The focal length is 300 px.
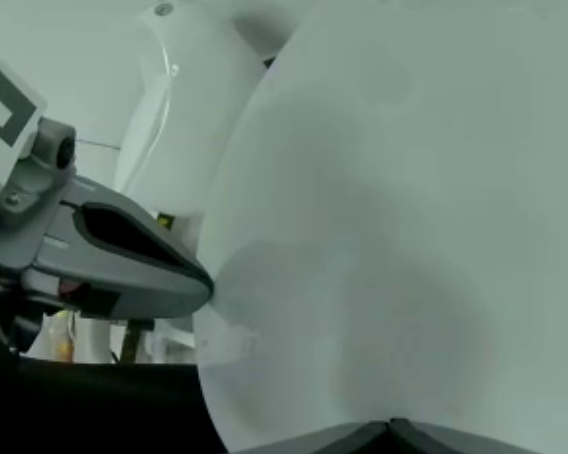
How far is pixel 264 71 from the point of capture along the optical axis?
101.6 cm

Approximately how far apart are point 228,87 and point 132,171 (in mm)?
371

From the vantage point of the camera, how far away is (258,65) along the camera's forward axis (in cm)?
99.4

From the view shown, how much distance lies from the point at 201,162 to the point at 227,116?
15.8 cm

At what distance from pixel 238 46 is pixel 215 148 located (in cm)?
32.7

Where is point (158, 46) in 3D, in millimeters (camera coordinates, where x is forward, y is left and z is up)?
(905, 412, 553)

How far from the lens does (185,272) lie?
0.19 m

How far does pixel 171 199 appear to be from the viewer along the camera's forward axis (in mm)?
1023

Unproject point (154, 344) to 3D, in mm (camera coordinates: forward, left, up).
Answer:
(1177, 544, -449)

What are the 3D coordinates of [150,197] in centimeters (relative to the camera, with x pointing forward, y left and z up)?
(98.5, 42.5, 9.8)

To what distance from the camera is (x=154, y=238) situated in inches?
7.98

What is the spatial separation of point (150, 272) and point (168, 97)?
0.83 m

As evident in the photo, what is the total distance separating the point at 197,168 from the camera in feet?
3.23

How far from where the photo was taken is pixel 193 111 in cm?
89.6

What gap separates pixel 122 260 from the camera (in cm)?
16.5

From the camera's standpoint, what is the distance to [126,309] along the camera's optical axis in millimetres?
162
